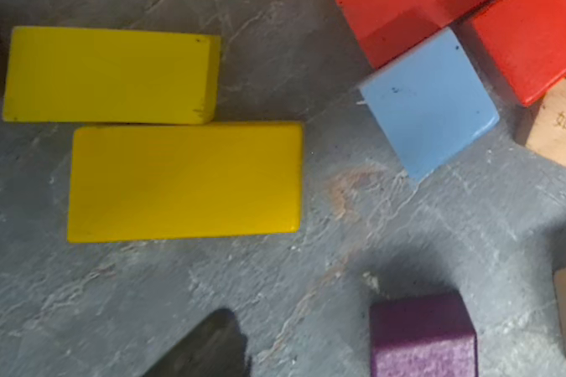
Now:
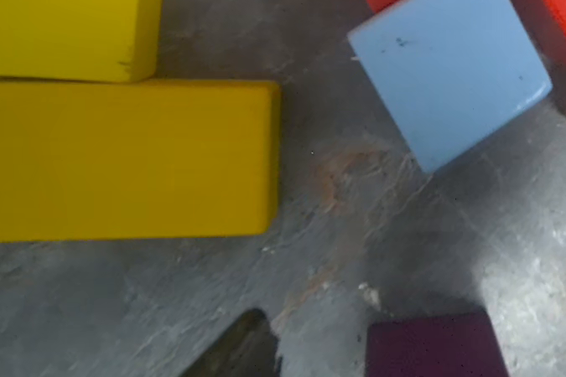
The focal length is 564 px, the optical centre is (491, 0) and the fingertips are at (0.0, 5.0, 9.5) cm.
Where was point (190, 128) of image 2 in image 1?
[244, 155]
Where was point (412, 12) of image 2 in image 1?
[401, 69]
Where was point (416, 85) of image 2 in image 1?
[406, 121]
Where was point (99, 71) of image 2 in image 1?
[180, 117]
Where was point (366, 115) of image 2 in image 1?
[368, 144]
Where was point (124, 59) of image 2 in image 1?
[198, 107]
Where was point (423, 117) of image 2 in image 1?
[411, 145]
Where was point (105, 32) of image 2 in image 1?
[185, 89]
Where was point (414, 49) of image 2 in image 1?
[404, 95]
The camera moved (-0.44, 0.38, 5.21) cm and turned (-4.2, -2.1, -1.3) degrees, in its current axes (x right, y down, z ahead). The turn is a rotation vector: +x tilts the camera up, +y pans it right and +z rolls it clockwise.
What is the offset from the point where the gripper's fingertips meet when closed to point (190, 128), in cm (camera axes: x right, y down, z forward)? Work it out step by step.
Same point in image 1: (244, 155)
Lens distortion: small
With the camera's turn undone = (244, 155) rotated by (4.2, 2.1, 1.3) degrees = (269, 104)
Shift in x = 269 − 190 = 79 px
Pixels from centre = 269 − 491 = -222 px
Depth = (focal length × move right − pixels from centre × move ahead) ÷ shift = (564 × (-0.44) − (-222) × 5.21) ÷ 79 = (-248.16 − (-1156.62)) ÷ 79 = 908.46 ÷ 79 = 11.5 cm
Right of the camera ≈ -6.1 cm
Down from the camera ≈ 2.4 cm
From the fingertips = (right, down, depth) − fingertips = (-6.1, 2.4, 11.5) − (0.0, 5.0, 9.5) = (-6.1, -2.6, 2.0) cm
If I closed now, would that point be between the fingertips? no
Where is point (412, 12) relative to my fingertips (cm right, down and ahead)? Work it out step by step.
Same point in image 1: (401, 69)
Lens distortion: small, but non-square pixels can throw off triangulation
Estimated depth ≈ 10.6 cm
Right of the camera = (x − centre x) × depth ÷ focal length = (412 − 491) × 10.6 ÷ 564 = -1.5 cm
Down from the camera = (y − centre y) × depth ÷ focal length = (12 − 0) × 10.6 ÷ 564 = 0.2 cm
From the fingertips = (right, down, depth) − fingertips = (-1.5, 0.2, 10.6) − (0.0, 5.0, 9.5) = (-1.5, -4.8, 1.1) cm
If I closed now, would that point be between the fingertips? no
